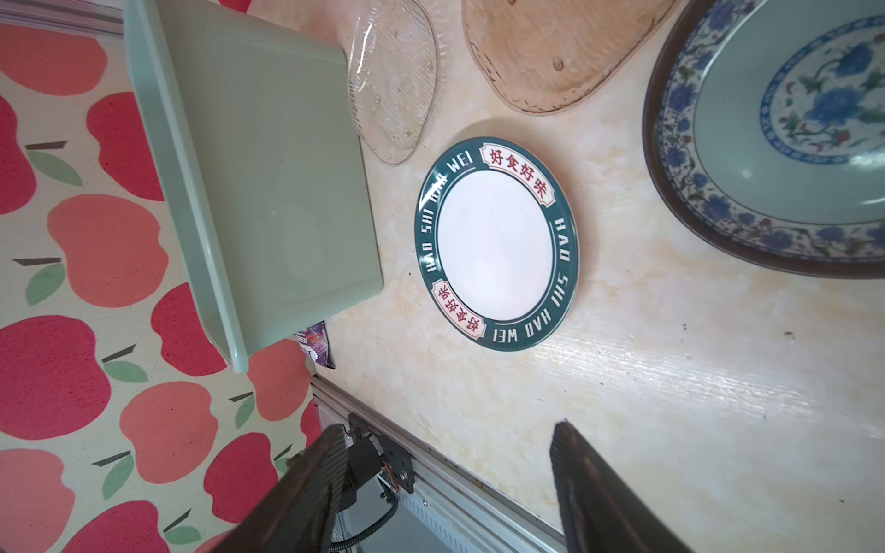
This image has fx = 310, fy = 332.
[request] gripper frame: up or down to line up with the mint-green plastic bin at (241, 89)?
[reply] Up.
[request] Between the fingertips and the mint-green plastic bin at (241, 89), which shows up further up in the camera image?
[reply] The mint-green plastic bin at (241, 89).
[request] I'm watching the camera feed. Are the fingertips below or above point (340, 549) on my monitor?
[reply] Above.
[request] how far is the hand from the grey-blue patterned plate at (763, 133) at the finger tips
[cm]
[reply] Approx. 20.6 cm.
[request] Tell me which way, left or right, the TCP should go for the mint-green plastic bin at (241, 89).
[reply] Left.
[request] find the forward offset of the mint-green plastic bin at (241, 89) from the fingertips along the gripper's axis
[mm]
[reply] Approx. 280 mm.
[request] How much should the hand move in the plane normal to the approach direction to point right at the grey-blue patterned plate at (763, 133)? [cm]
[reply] Right 16.2 cm / up 7.2 cm.
